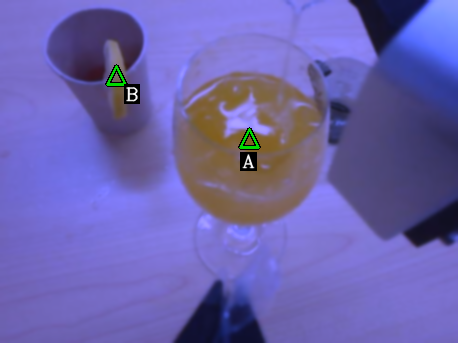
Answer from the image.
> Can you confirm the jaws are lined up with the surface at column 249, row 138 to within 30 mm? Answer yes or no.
yes
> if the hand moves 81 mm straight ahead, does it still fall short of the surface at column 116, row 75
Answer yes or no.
yes
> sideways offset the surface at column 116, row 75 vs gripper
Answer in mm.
It's 90 mm left.
